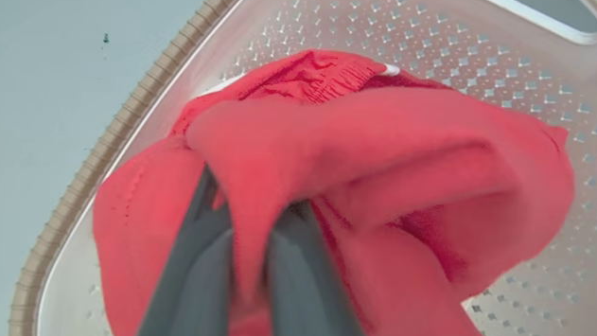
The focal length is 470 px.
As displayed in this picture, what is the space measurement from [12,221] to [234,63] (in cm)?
24.5

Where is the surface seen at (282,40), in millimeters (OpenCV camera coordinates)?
(-10, -80, 283)

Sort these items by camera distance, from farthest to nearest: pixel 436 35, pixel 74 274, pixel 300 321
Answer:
pixel 436 35
pixel 74 274
pixel 300 321

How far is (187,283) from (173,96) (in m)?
0.176

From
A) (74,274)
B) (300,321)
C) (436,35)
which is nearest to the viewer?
(300,321)

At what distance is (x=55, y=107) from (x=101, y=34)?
0.245 feet

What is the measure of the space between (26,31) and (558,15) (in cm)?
44.7

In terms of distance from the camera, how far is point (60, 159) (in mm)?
367

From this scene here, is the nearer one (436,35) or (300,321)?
(300,321)

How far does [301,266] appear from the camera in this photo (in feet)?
0.220

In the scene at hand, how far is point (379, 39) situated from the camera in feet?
0.977

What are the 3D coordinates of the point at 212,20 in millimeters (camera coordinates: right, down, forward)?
(-42, -72, 218)

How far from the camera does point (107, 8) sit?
38.5 cm

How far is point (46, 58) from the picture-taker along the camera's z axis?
381 mm

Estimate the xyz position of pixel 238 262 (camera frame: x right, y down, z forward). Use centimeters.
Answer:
(-0.9, 1.5, 7.4)

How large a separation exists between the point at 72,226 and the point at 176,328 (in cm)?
17.5

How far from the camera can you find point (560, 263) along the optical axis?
0.852 ft

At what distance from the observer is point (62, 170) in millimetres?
366

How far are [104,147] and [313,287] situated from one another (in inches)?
6.85

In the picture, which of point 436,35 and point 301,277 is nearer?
point 301,277

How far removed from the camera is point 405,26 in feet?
0.910

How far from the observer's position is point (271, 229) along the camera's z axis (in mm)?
74
